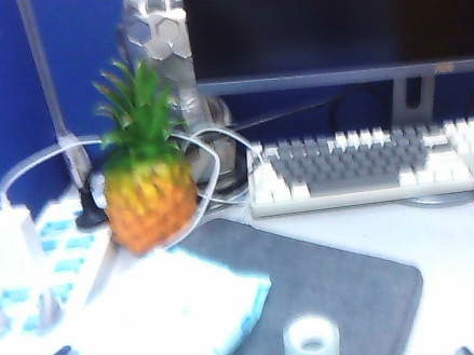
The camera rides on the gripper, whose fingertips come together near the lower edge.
Approach-axis distance from fingertips to the tape roll, please. (in cm)
Answer: Roughly 21.1 cm ahead of the tips.
Quick one: lateral offset from the jaws to the tape roll, in cm?
Answer: Close to 0.9 cm to the right.
